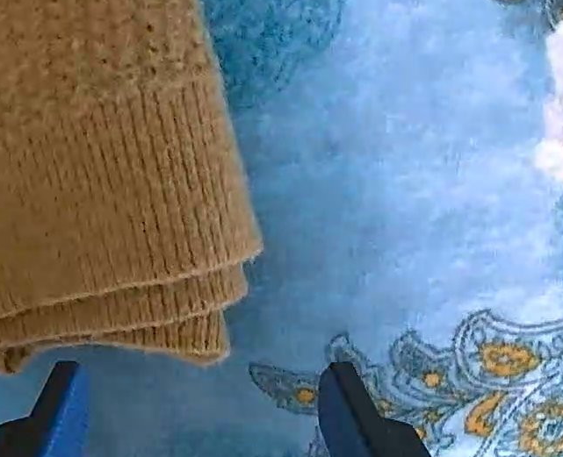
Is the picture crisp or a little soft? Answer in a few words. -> A little soft and grainy
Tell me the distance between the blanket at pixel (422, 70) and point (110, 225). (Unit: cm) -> 13.2
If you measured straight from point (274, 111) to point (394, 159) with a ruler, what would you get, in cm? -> 5.0
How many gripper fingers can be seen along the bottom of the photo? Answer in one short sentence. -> Two gripper fingers can be seen.
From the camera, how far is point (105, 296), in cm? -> 20.3
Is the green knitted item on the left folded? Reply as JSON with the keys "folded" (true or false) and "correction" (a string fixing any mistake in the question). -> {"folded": true, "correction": "The knitted item is brown, not green."}
